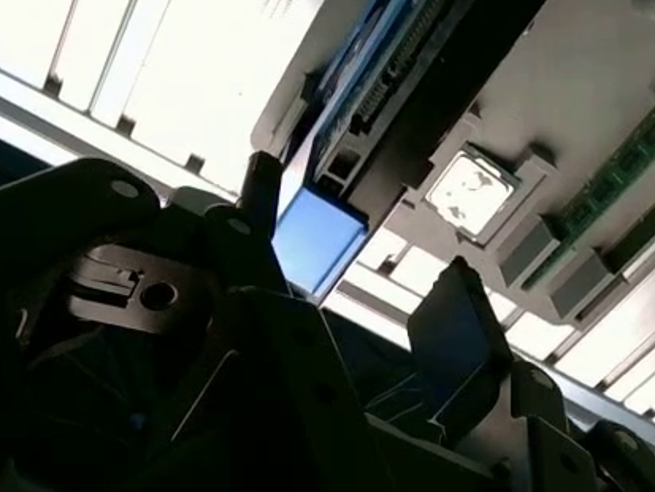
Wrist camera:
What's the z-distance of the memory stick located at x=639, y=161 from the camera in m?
0.289
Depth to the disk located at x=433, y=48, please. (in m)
0.148
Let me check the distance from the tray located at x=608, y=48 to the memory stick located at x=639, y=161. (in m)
0.052
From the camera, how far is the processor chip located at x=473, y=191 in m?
0.313
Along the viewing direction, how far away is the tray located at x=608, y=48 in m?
0.287
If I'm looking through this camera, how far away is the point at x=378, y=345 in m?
1.421
